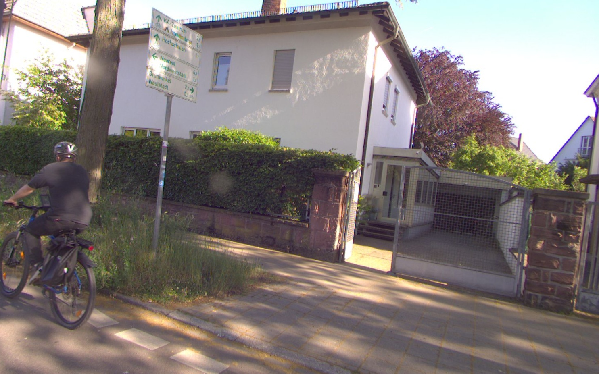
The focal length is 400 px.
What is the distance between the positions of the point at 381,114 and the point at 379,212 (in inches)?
144

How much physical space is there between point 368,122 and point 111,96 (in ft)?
30.2

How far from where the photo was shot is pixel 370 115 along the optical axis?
45.1 ft

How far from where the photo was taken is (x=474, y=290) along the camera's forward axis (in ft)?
24.1

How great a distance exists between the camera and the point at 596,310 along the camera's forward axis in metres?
6.46

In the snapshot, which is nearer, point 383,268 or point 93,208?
point 93,208

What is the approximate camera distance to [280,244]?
843cm

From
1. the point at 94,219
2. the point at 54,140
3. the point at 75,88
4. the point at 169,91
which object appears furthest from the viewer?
the point at 75,88

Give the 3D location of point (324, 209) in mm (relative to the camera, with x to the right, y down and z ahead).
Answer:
(487, 433, 8080)

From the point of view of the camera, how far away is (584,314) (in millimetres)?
6798

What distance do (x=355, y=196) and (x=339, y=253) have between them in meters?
1.21

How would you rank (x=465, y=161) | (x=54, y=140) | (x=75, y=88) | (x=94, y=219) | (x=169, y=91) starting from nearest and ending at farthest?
(x=94, y=219)
(x=169, y=91)
(x=54, y=140)
(x=75, y=88)
(x=465, y=161)

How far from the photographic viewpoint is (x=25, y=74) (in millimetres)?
19478

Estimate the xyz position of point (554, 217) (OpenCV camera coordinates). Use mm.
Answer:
(3942, 465, 6553)

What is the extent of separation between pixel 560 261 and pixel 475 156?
26.8 metres

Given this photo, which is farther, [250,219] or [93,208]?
[250,219]

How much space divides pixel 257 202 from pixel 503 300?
4900 millimetres

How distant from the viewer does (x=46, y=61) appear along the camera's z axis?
20.6 metres

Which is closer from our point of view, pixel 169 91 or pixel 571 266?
pixel 169 91

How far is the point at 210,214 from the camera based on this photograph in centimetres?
920

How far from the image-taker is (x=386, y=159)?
1482cm

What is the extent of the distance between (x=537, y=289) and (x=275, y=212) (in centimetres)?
488

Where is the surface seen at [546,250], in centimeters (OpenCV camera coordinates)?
(385, 96, 659)
